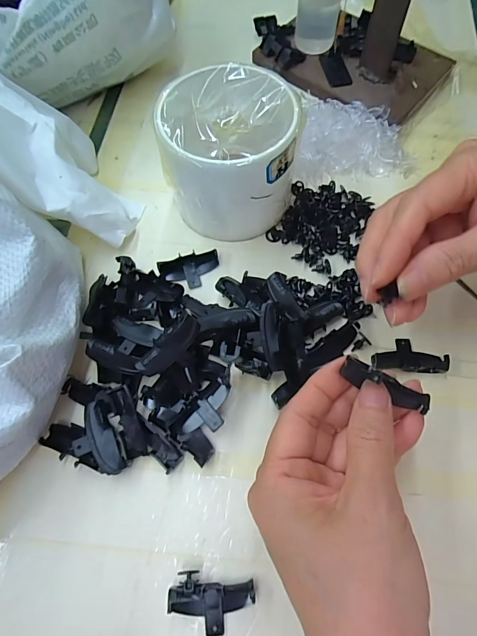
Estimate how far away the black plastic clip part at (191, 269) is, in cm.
24.9
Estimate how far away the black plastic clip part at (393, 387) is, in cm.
17.4
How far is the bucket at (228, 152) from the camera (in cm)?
24.2
